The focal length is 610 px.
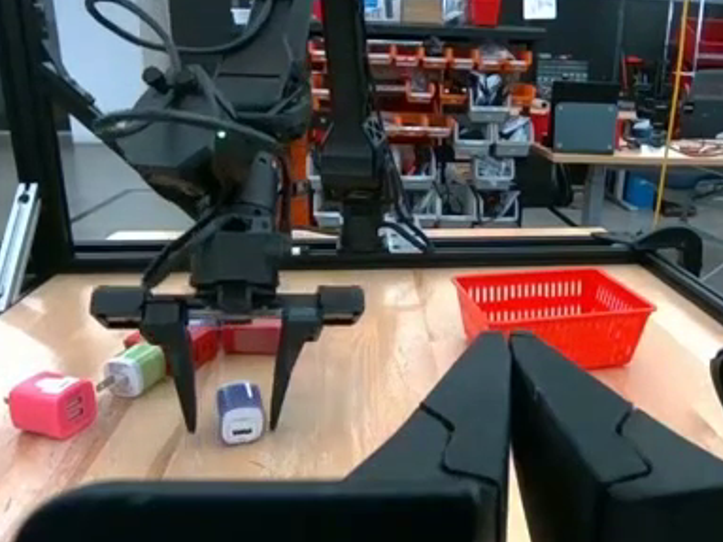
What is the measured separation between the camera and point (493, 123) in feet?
7.797

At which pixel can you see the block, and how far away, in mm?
(238, 416), 432 mm

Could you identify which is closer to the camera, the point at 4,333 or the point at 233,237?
the point at 233,237

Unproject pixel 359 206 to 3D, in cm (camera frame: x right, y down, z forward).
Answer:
(0.0, -8.1, 77.6)

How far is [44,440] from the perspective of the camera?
1.492 ft

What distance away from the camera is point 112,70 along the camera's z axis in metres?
4.651

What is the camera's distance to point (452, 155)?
252.7 cm

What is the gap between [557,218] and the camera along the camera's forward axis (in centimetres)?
331.3

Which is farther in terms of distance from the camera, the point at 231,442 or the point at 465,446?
the point at 231,442

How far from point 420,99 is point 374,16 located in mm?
375

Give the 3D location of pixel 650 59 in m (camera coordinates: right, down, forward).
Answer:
(2.022, -1.485, 4.011)

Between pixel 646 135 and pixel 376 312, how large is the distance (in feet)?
8.023

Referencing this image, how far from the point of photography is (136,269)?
80.4 cm

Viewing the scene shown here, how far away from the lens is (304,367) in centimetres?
54.5

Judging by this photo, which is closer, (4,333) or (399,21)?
(4,333)

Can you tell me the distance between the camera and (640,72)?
3.798m

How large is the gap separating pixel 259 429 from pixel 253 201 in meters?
0.163

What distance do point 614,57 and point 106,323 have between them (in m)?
4.330
